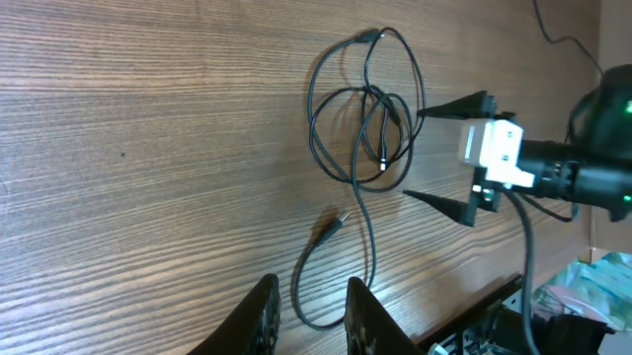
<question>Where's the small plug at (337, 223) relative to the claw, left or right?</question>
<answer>right</answer>
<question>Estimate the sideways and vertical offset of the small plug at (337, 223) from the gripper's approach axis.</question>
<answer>2.2 cm right / 12.5 cm down</answer>
